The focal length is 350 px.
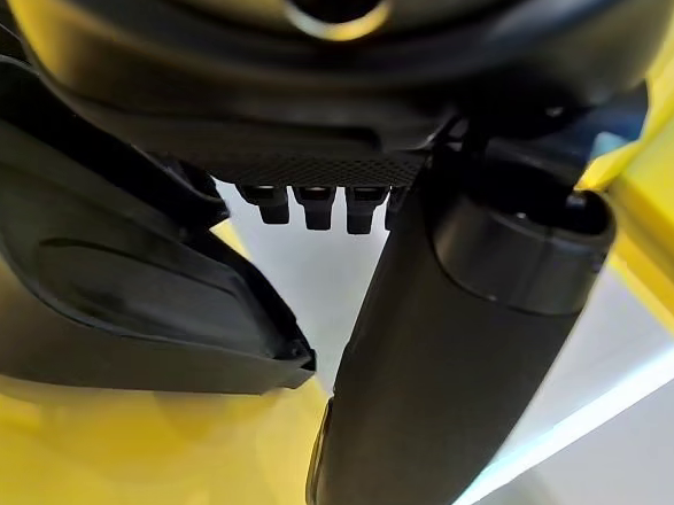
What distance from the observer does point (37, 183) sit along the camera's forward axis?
12.4 centimetres

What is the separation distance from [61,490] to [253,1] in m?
0.144

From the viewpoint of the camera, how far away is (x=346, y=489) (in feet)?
0.317

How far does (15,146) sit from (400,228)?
144 millimetres

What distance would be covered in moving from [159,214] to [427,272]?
0.160 m

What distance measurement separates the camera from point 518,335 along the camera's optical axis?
0.200 ft

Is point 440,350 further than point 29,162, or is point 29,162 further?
point 29,162

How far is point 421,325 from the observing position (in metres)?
0.064

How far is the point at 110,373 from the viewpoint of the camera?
120 mm

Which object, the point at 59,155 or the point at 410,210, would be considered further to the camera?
the point at 59,155

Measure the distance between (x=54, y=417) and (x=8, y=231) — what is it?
63mm

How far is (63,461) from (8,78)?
146 mm

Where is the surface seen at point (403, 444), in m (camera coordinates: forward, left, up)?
(0.079, -0.015, -0.044)

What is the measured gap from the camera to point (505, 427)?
2.93 inches

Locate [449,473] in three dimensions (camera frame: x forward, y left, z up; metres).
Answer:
(0.084, -0.028, -0.054)

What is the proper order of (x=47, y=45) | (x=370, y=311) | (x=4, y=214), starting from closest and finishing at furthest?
1. (x=47, y=45)
2. (x=370, y=311)
3. (x=4, y=214)

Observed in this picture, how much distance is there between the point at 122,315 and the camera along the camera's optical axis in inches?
4.65

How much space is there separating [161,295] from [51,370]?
41 millimetres

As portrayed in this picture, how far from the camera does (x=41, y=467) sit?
107mm

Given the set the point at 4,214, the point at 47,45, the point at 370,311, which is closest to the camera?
the point at 47,45

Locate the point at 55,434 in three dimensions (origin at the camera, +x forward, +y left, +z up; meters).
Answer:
(0.116, 0.092, -0.060)

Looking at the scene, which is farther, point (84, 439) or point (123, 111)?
point (84, 439)

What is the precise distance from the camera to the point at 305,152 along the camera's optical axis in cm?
6.0
